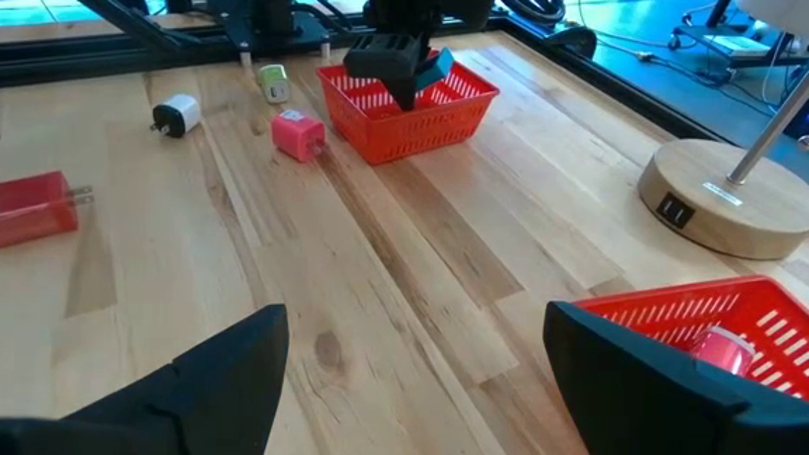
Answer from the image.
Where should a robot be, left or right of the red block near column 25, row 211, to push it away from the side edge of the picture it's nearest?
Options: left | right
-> left
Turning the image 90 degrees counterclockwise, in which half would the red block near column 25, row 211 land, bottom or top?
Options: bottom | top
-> bottom
